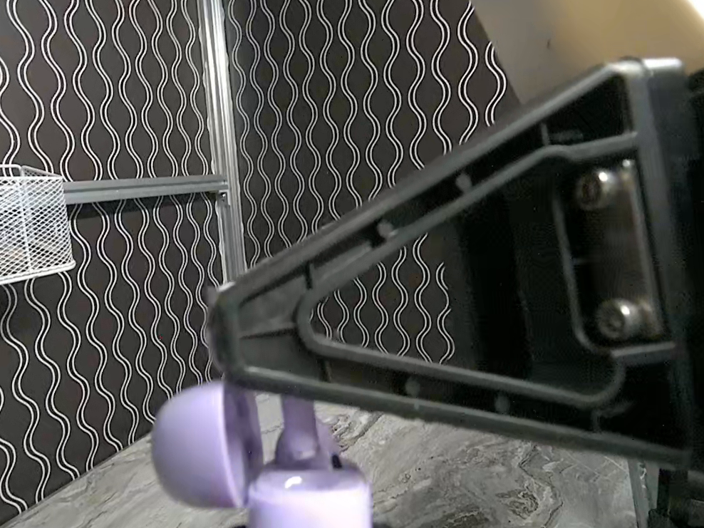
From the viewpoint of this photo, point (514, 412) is 8.4 centimetres away.
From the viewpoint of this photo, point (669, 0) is 10.0 centimetres away.
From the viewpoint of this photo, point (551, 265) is 9.1 centimetres away.
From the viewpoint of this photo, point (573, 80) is 8.6 centimetres away.
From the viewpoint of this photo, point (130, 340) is 80.6 centimetres away.
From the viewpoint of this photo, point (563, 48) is 12.0 centimetres away.
